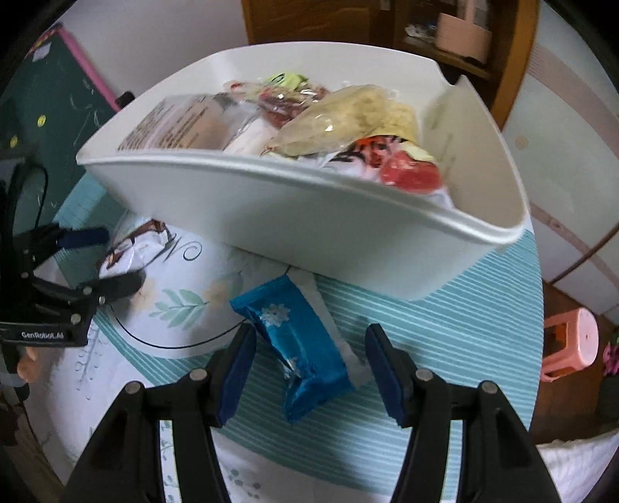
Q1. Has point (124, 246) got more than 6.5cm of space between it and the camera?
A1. Yes

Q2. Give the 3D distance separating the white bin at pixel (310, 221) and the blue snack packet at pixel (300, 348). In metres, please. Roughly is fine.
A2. 0.06m

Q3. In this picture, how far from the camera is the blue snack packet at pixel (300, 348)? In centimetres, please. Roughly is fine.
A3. 10cm

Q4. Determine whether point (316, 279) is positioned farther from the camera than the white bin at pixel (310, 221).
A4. Yes

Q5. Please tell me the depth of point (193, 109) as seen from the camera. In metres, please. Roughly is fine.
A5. 0.13m

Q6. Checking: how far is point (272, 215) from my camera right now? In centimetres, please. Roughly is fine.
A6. 10cm

